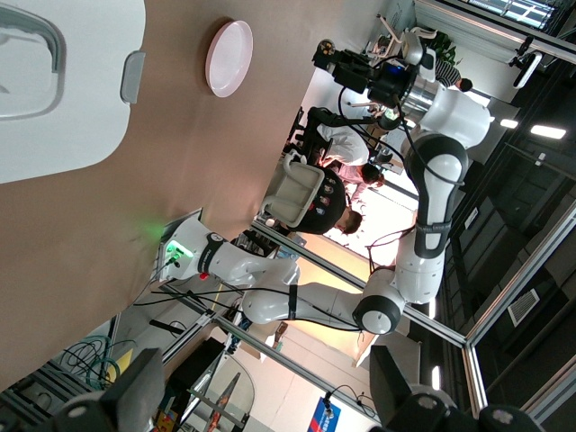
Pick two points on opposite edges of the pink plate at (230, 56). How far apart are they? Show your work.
True size ≈ 18.0 cm
Opposite edges: (217, 96), (239, 20)
Apparent size = √((239 - 217)² + (96 - 20)²) = 79 px
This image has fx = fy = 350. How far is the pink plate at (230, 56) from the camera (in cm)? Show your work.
Depth = focal length · true size / apparent size = 350 · 18.0 / 79 = 79.7 cm
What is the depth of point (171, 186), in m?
0.905
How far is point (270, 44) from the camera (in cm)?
101.6
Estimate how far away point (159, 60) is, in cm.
65.5
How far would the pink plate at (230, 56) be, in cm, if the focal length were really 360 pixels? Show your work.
Depth = focal length · true size / apparent size = 360 · 18.0 / 79 = 82.0 cm
